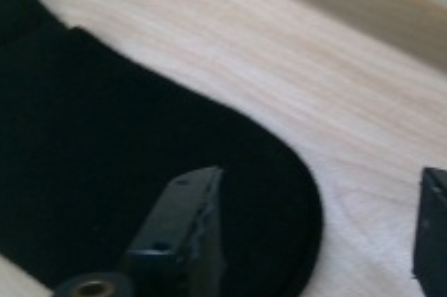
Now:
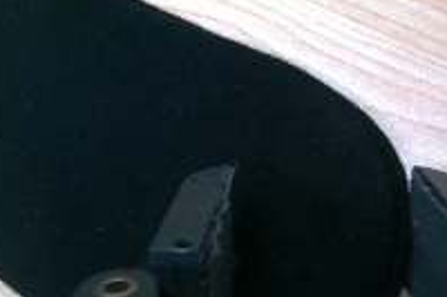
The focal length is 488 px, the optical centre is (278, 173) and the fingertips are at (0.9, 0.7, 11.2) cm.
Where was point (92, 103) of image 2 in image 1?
[90, 136]
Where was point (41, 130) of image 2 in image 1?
[48, 154]
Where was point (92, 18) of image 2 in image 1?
[91, 71]
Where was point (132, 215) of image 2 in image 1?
[119, 220]
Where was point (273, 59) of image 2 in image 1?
[228, 107]
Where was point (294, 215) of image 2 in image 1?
[238, 220]
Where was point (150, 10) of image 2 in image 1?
[137, 66]
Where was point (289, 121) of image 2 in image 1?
[237, 153]
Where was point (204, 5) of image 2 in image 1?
[178, 65]
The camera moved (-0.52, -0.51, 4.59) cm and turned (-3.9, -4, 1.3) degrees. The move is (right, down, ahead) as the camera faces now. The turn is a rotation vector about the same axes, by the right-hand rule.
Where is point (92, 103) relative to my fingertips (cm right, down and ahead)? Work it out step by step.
In image 1: (90, 136)
Lens distortion: small
Corrected for the turn = (90, 136) rotated by (3.9, 4, -1.3) degrees = (126, 107)
Parallax in x = 126 - 92 = 34 px
Pixels from centre = 126 - 278 = -152 px
Depth = (focal length * move right - pixels from centre * move ahead) / parallax = (488 * (-0.52) - (-152) * 4.59) / 34 = (-253.76 - (-697.68)) / 34 = 443.92 / 34 = 13.1 cm
Right of the camera = (x - centre x) * depth / focal length = (92 - 278) * 13.1 / 488 = -5.0 cm
Down from the camera = (y - centre y) * depth / focal length = (103 - 173) * 13.1 / 488 = -1.9 cm
From the fingertips = (right, down, depth) - fingertips = (-5.0, -1.9, 13.1) - (0.9, 0.7, 11.2) = (-5.9, -2.6, 1.9) cm
Would closing now pinch that exact spot? no
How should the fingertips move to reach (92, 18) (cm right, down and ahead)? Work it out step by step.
In image 1: (91, 71)
Lens distortion: small
Corrected for the turn = (91, 71) rotated by (3.9, 4, -1.3) degrees = (124, 43)
Parallax in x = 124 - 92 = 32 px
Pixels from centre = 124 - 278 = -154 px
Depth = (focal length * move right - pixels from centre * move ahead) / parallax = (488 * (-0.52) - (-154) * 4.59) / 32 = (-253.76 - (-706.86)) / 32 = 453.1 / 32 = 14.2 cm
Right of the camera = (x - centre x) * depth / focal length = (92 - 278) * 14.2 / 488 = -5.4 cm
Down from the camera = (y - centre y) * depth / focal length = (18 - 173) * 14.2 / 488 = -4.5 cm
From the fingertips = (right, down, depth) - fingertips = (-5.4, -4.5, 14.2) - (0.9, 0.7, 11.2) = (-6.3, -5.2, 3.0) cm
Would closing now pinch that exact spot? no
